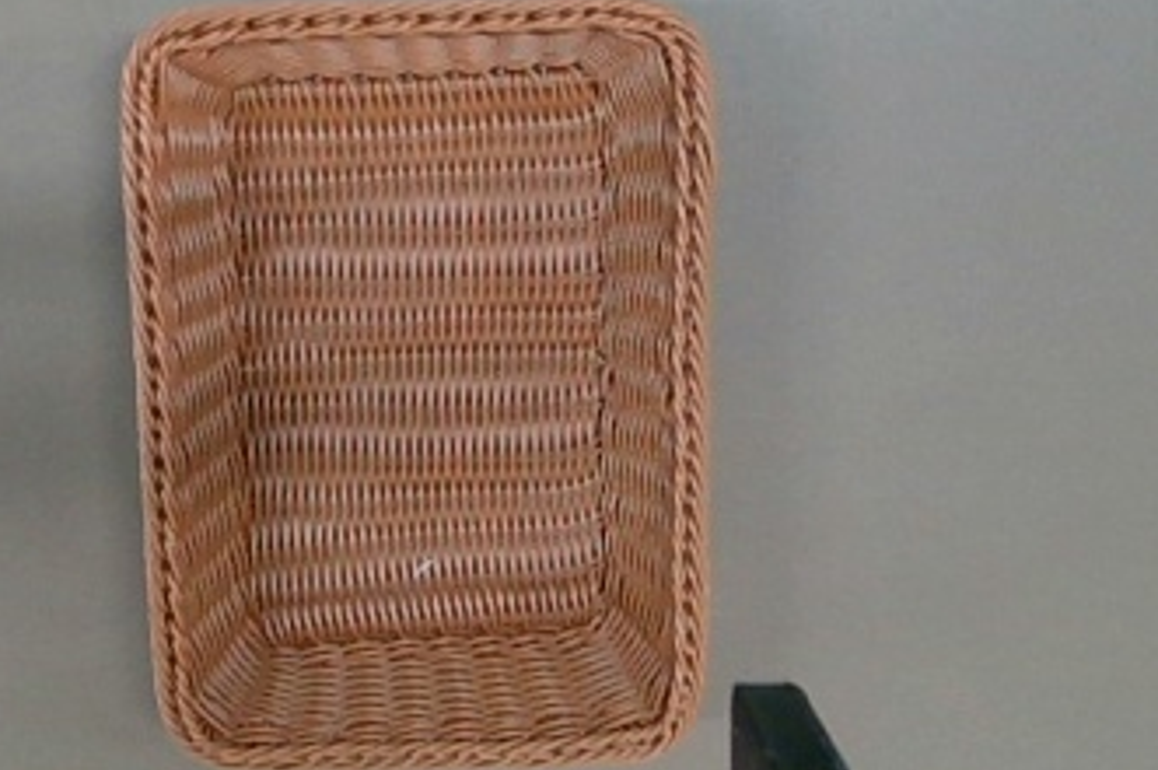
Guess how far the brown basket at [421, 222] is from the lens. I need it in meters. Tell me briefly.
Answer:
0.616 m.
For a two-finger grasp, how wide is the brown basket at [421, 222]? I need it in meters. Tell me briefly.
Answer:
Maybe 0.239 m.
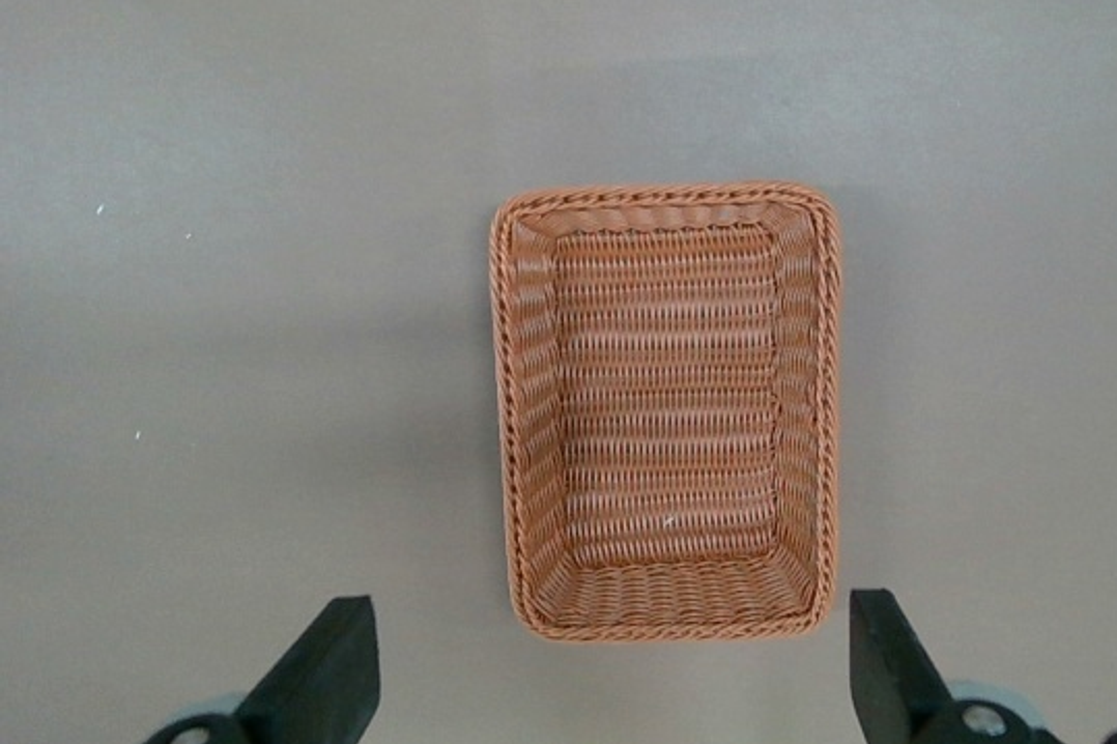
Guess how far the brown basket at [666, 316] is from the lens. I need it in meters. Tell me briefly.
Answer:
0.616 m.
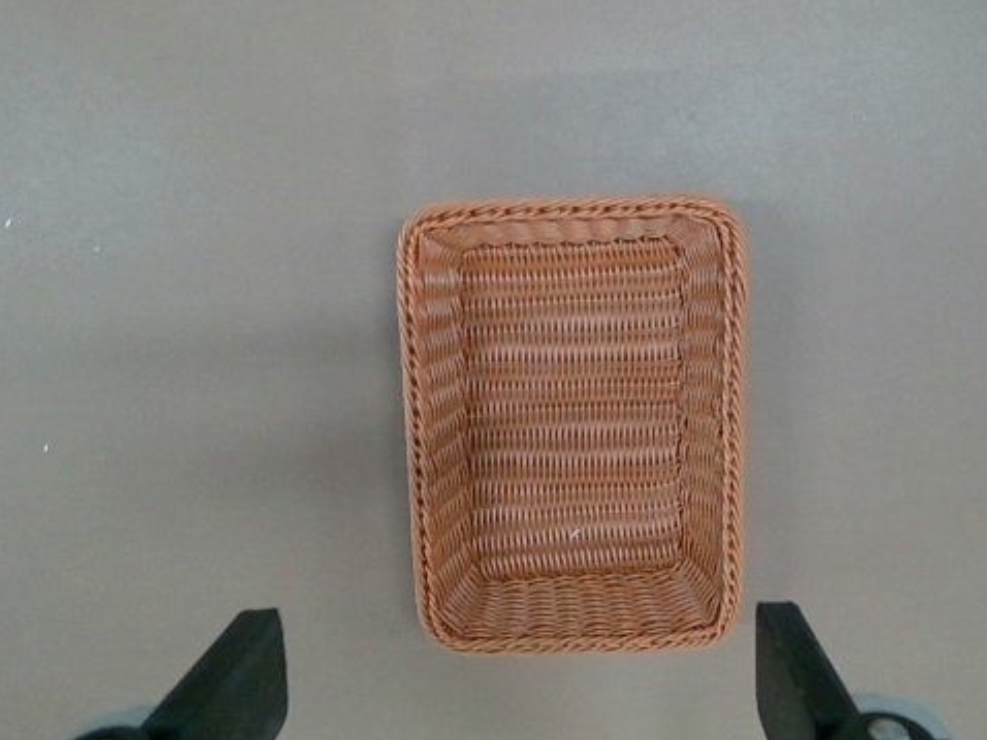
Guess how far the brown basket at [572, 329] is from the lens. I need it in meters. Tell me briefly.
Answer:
0.616 m.
